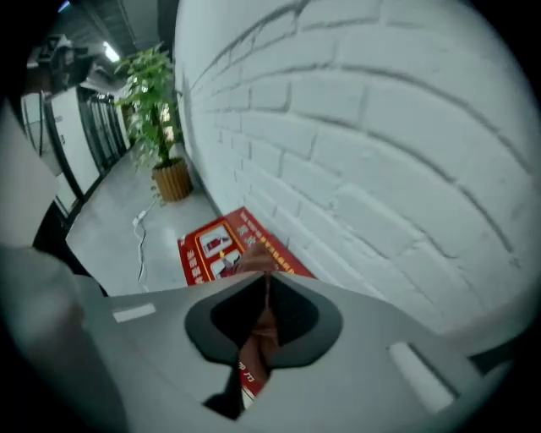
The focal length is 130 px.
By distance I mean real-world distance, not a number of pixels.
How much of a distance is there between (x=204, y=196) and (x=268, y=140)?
1193 millimetres

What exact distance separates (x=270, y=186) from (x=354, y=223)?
191 millimetres

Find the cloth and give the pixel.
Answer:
(263,326)

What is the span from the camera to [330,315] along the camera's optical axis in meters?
0.05

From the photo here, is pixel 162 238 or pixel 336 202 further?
pixel 162 238

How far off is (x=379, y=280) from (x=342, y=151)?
19.7 centimetres

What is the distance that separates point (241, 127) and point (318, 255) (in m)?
0.36

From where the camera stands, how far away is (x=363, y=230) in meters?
0.15

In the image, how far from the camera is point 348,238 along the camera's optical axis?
0.18m

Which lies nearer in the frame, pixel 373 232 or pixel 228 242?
pixel 373 232

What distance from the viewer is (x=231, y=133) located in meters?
0.34

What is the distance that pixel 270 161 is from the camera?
0.830ft

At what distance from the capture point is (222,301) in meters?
0.06

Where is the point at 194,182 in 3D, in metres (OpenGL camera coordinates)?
(-0.923, 0.385, -1.390)

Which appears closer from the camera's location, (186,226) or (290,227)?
(290,227)

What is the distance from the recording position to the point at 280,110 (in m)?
0.18

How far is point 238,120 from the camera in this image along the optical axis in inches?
11.22

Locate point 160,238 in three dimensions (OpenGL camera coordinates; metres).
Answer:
(-0.906, -0.204, -0.842)
